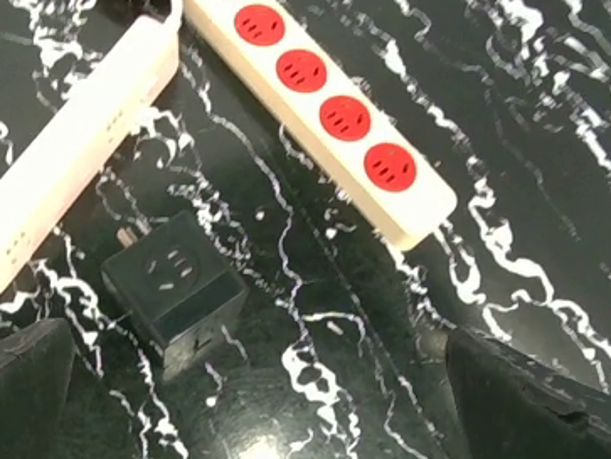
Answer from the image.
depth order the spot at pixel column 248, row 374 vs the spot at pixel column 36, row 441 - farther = The spot at pixel column 248, row 374.
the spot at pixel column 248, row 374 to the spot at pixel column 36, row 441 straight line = 27.9 centimeters.
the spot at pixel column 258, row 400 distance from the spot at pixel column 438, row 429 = 11.5 centimeters.
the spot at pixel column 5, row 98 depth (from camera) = 43.4 centimeters.
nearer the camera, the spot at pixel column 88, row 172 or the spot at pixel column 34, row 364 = The spot at pixel column 34, row 364.
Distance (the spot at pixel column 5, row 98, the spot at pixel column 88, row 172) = 8.5 centimeters.
